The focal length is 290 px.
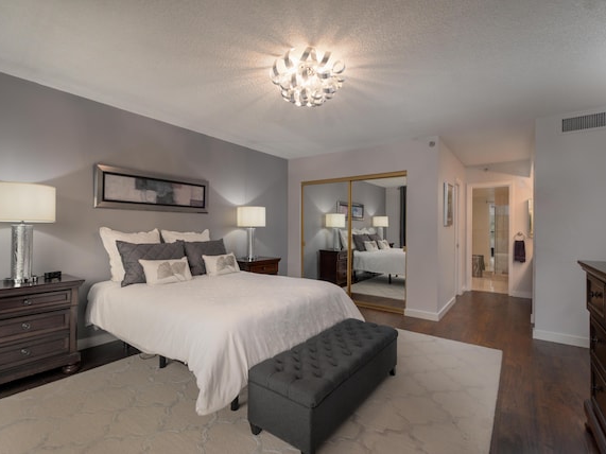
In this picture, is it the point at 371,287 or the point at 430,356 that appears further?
the point at 371,287

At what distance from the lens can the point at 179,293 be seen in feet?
8.11

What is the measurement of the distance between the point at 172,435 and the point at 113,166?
8.96 feet

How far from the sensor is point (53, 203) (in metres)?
2.42

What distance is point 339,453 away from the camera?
165cm

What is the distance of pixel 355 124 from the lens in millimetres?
3778

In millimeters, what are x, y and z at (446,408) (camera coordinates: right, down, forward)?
(997, 1271, 2098)

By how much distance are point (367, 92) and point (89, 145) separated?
290cm

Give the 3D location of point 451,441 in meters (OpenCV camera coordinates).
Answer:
(0.87, 1.27, 1.77)

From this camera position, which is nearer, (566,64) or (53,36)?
(53,36)

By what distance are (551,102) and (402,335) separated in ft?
9.52

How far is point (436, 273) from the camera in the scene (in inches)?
162

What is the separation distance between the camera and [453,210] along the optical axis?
514 centimetres

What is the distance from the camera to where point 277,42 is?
2.08 m

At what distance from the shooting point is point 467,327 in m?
3.85

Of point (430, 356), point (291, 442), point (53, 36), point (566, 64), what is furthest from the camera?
point (430, 356)

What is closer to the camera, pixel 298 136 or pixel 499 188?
pixel 298 136

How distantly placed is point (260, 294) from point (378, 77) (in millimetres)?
2137

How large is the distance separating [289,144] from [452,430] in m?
4.02

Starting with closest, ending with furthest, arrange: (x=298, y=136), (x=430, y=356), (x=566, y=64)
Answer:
(x=566, y=64), (x=430, y=356), (x=298, y=136)

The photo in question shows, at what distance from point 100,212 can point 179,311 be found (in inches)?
71.5

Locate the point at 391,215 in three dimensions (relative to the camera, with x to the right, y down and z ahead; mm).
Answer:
(1362, -175, 4637)

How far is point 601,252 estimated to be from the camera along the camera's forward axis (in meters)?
3.24
